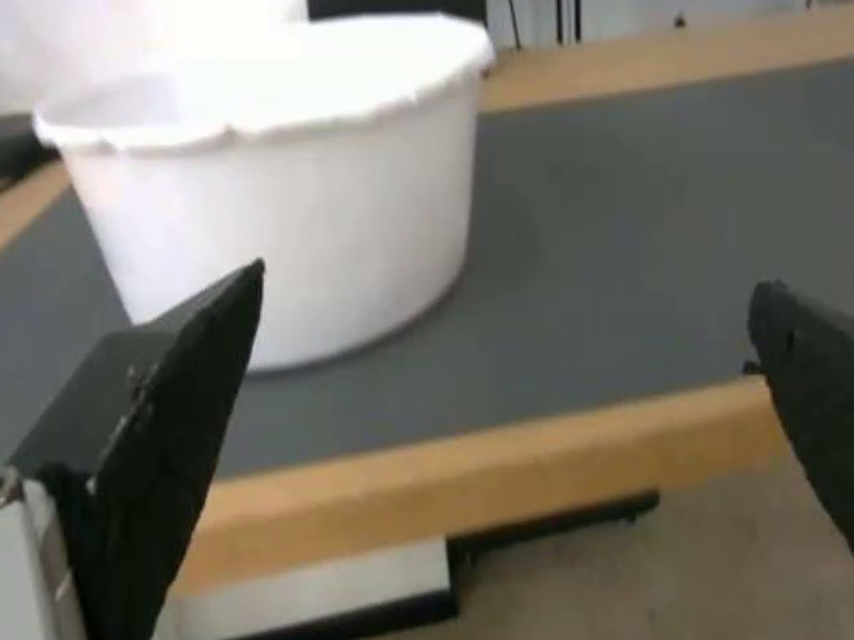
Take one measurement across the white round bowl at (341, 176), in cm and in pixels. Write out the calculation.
True size ≈ 18.7 cm
Edge pixels: (104, 259), (476, 130)
Apparent size = sqrt((476 - 104)^2 + (259 - 130)^2) = 394 px
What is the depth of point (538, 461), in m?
0.255
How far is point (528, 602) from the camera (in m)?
1.233
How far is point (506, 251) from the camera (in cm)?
38.6
